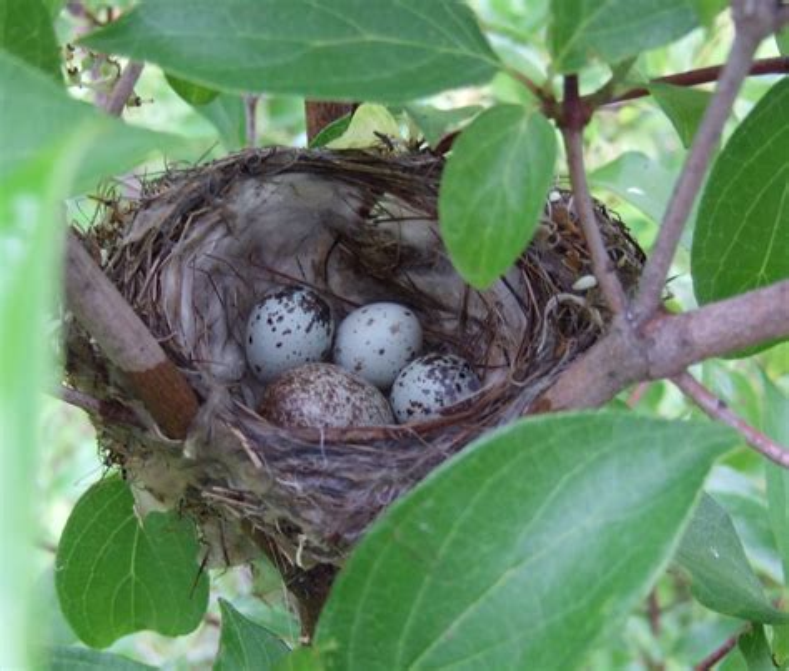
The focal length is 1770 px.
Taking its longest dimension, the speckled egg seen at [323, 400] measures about 2.1 centimetres.
